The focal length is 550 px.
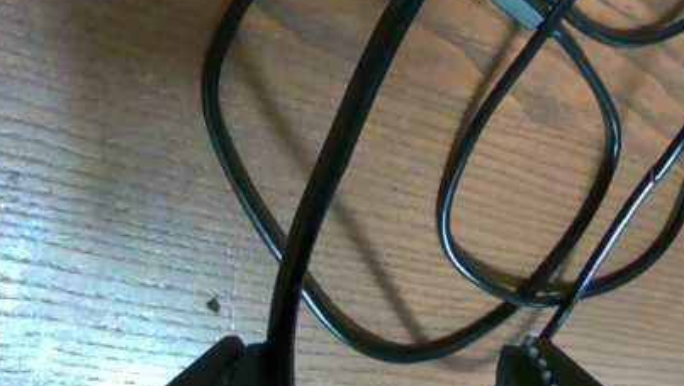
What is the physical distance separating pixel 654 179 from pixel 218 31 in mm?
173

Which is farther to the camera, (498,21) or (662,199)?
(662,199)

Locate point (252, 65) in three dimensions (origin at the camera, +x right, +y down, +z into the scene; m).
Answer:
(-0.024, -0.034, 0.150)

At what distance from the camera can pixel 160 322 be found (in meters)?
0.160

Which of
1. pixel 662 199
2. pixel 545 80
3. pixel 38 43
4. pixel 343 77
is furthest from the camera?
pixel 662 199

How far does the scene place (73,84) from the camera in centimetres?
13.8

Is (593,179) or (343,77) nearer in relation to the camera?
(343,77)

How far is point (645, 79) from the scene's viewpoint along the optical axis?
19.9 cm

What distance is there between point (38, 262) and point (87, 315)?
0.062 ft

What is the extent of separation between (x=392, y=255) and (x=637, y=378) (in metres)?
0.147

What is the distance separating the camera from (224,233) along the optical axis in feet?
0.524

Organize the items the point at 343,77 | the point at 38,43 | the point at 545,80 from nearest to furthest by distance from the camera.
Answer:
the point at 38,43
the point at 343,77
the point at 545,80

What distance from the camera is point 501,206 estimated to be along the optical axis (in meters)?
0.191

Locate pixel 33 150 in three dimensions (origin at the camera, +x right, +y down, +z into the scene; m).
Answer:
(-0.074, -0.010, 0.138)

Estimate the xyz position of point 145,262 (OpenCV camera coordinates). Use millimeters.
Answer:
(-53, 19, 154)

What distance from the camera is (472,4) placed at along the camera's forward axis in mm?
167

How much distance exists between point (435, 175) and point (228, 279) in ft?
0.235

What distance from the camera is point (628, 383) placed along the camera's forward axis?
0.241 meters

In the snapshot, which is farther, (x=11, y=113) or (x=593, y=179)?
(x=593, y=179)

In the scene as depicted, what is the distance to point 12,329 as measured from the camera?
14.8cm

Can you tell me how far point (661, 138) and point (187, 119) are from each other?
179mm

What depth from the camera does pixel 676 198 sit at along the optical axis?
8.72 inches

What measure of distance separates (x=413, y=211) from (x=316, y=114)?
0.046 metres
